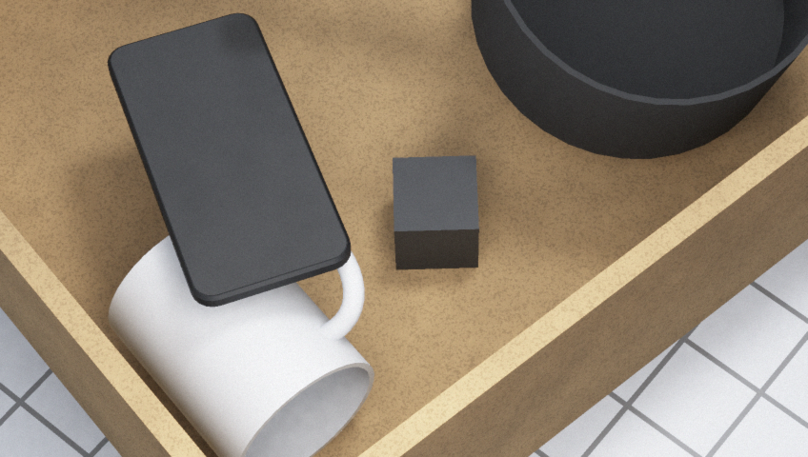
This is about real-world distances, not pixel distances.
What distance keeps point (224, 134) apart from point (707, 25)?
0.263 metres

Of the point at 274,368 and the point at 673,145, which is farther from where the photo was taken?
the point at 673,145

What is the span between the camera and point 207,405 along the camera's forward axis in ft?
3.361

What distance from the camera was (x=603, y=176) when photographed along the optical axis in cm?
114.9

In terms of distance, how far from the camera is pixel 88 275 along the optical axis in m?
1.128

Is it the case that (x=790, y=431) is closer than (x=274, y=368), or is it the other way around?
(x=274, y=368)

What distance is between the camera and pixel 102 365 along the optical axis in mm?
976

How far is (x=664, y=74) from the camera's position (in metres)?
1.135

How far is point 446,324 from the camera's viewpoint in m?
1.111

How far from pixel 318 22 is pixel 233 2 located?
0.048 metres

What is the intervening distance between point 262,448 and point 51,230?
167 mm

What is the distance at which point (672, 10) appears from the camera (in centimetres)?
114.4

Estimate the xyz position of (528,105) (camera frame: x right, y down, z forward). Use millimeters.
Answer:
(62, -61, 1110)

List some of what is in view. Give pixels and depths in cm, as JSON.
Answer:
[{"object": "mug", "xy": [246, 358], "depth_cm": 101.6}, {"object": "phone", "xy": [228, 160], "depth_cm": 104.6}]

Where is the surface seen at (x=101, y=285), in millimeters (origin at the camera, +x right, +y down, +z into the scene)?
(-152, 29, 1125)

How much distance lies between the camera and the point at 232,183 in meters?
1.038

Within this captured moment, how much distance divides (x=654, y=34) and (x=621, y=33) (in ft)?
0.055
